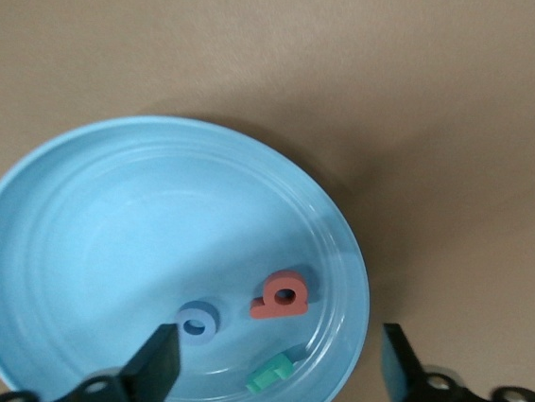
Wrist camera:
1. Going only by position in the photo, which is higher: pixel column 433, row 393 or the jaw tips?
The jaw tips are higher in the photo.
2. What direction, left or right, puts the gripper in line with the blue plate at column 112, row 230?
Left, no doubt.
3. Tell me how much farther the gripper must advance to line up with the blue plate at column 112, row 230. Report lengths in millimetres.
32 millimetres in the pointing direction.
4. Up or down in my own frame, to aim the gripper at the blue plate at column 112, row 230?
For pointing at the blue plate at column 112, row 230, the required vertical shift in the end effector's frame is up.
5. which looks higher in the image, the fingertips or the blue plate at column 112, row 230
In the image, the blue plate at column 112, row 230 appears higher than the fingertips.
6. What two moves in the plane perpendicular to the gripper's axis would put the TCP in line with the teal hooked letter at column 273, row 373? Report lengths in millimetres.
The gripper should go 8 millimetres left and 45 millimetres down.
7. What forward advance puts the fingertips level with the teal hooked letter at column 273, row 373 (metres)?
0.04 metres along the approach axis.
